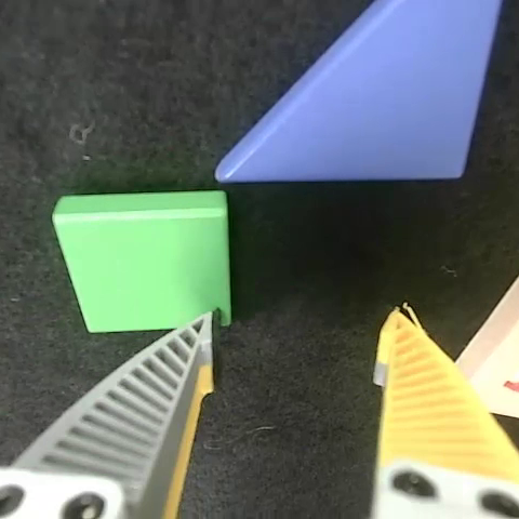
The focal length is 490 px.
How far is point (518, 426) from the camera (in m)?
0.150
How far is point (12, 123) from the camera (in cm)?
9.9
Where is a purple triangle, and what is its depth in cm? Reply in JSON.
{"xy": [386, 96], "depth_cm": 8.7}
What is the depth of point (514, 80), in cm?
9.2
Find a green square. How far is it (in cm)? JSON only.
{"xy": [142, 261], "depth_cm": 10.8}
